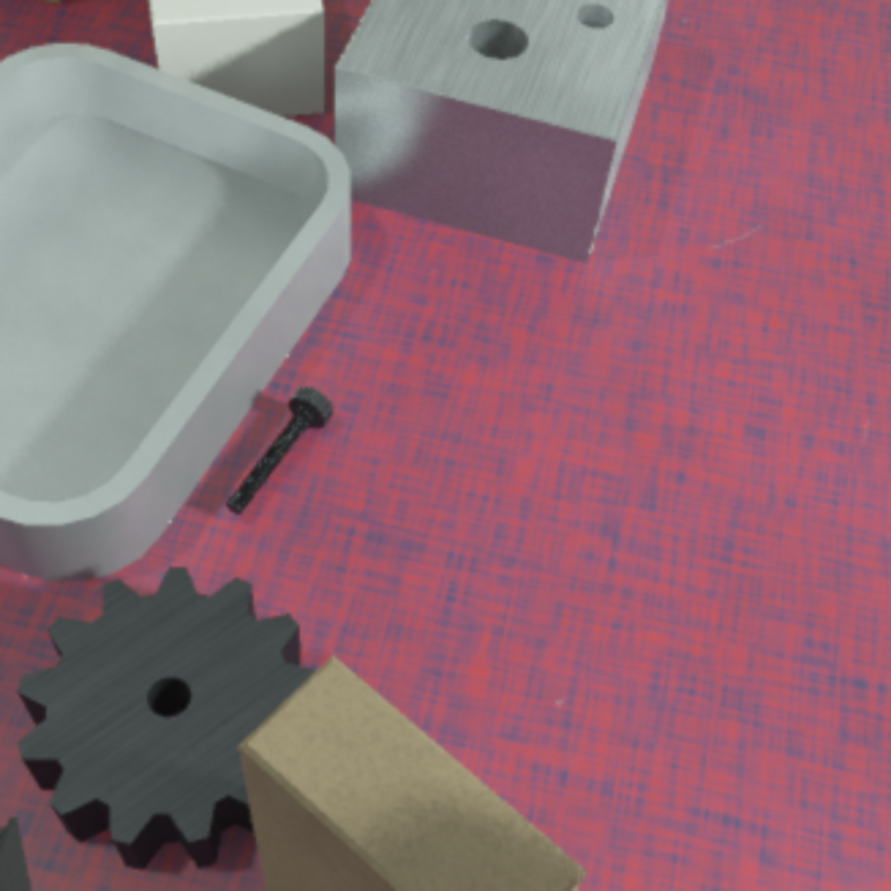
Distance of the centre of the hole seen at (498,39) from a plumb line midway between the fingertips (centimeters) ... 20.9
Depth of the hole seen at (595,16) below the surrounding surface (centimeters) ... 0.5
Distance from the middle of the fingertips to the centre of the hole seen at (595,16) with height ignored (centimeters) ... 22.2
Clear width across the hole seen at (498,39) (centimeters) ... 1.4
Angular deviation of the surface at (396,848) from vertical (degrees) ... 90
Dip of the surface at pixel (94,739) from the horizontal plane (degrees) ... 0
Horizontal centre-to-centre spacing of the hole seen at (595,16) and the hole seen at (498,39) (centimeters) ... 2.5
